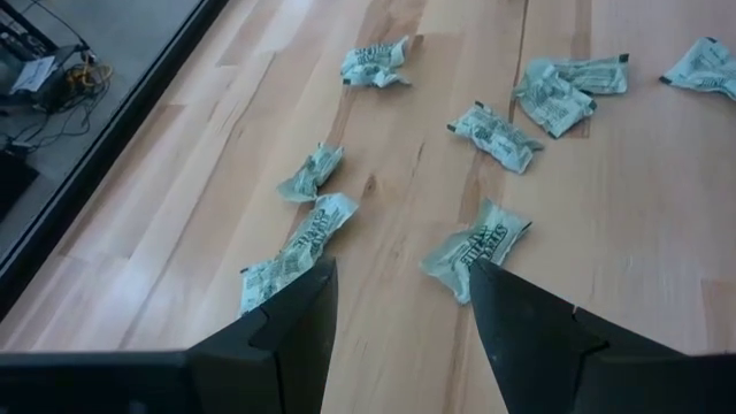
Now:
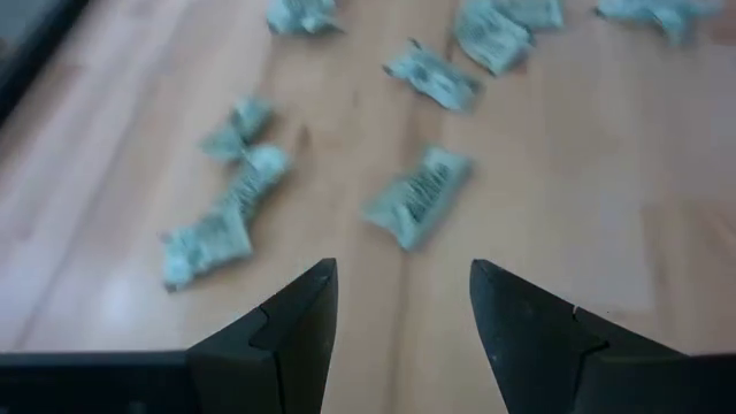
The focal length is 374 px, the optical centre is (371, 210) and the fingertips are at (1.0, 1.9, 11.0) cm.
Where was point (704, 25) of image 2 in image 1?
out of view
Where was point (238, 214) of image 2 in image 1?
[310, 256]
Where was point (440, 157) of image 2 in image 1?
[499, 215]
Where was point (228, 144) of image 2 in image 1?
[302, 188]
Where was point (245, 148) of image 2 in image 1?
[317, 193]
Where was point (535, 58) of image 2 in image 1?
[597, 123]
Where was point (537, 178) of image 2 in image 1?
[595, 245]
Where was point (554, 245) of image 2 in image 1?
[610, 314]
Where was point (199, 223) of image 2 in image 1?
[274, 261]
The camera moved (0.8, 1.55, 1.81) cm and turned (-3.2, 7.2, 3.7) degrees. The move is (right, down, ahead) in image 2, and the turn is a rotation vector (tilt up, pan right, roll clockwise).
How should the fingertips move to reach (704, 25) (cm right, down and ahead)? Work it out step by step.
In image 1: out of view, so can't triangulate
Estimated depth ~ 19.5 cm
Right of the camera ~ 17.6 cm
Down from the camera ~ -9.7 cm
From the fingertips = (right, down, depth) - fingertips = (17.6, -9.7, 19.5) - (1.0, 1.9, 11.0) = (16.6, -11.6, 8.5) cm
Would the fingertips close on that exact spot? no
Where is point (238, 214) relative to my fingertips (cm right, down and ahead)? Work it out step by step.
In image 1: (310, 256)
Lens distortion: small
Corrected for the turn = (310, 256) rotated by (3.2, -7.2, -3.7) degrees = (264, 241)
Parallax in y = 241 - 214 = 27 px
Pixels from centre = 241 - 210 = 31 px
Depth = (focal length * move down - pixels from centre * move ahead) / parallax = (374 * 1.55 - 31 * 1.81) / 27 = (579.7 - 56.11) / 27 = 523.59 / 27 = 19.4 cm
Right of the camera = (x - centre x) * depth / focal length = (238 - 371) * 19.4 / 374 = -6.9 cm
Down from the camera = (y - centre y) * depth / focal length = (214 - 210) * 19.4 / 374 = 0.2 cm
From the fingertips = (right, down, depth) - fingertips = (-6.9, 0.2, 19.4) - (1.0, 1.9, 11.0) = (-7.9, -1.7, 8.4) cm
Would the fingertips close on that exact spot? no
